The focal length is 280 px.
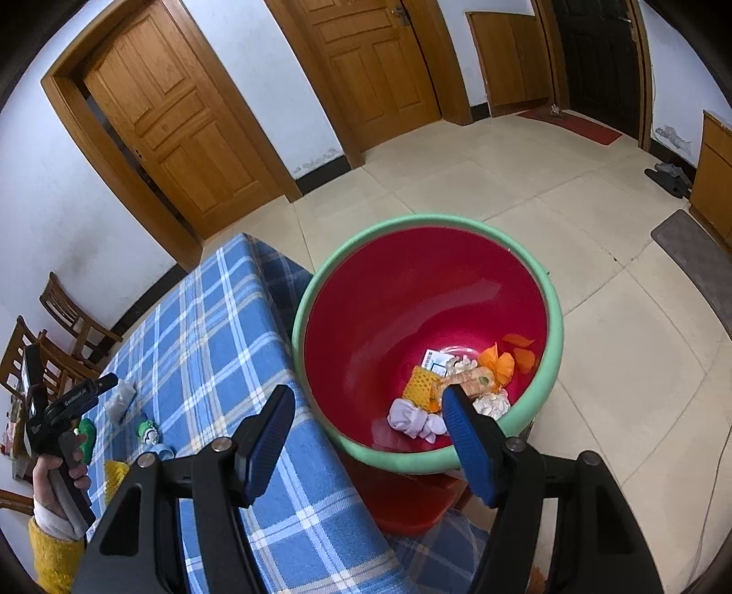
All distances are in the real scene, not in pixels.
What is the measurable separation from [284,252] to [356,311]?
1116 millimetres

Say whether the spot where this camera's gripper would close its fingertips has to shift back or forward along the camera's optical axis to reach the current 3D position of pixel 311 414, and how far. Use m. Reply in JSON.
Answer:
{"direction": "forward", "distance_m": 0.057}

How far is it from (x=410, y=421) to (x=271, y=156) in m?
1.617

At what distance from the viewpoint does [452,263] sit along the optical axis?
1.019ft

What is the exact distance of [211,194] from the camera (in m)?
1.640

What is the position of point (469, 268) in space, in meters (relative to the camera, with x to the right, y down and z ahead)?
(0.117, -0.056, 0.304)

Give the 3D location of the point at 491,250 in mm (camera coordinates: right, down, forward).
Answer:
(124, -67, 256)

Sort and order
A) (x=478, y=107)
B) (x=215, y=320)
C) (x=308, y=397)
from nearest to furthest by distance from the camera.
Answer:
(x=308, y=397) → (x=215, y=320) → (x=478, y=107)

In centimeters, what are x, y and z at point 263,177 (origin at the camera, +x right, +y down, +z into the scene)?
(-69.9, -95.0, 164.7)

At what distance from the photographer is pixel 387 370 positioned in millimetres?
426

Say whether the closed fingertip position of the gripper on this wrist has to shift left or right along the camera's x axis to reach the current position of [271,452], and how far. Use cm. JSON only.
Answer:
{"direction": "left", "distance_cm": 3.3}

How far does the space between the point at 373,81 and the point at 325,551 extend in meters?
2.135

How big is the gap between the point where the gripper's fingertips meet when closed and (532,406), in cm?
10.5

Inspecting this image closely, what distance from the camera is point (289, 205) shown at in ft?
5.390

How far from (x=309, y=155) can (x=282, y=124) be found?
0.881 feet

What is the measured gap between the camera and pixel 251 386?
216mm

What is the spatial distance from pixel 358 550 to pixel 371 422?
223mm

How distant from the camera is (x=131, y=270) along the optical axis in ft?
4.849

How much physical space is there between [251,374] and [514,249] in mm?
256

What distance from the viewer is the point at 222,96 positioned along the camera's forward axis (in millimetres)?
1023

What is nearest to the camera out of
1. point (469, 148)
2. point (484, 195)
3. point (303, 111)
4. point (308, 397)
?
point (308, 397)

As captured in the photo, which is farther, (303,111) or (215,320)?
(303,111)

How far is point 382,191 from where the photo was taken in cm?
135.9

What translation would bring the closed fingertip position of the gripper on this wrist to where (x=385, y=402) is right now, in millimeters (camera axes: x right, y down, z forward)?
(27, 88, 270)

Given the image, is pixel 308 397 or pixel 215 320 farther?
pixel 215 320

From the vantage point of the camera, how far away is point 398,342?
16.84 inches
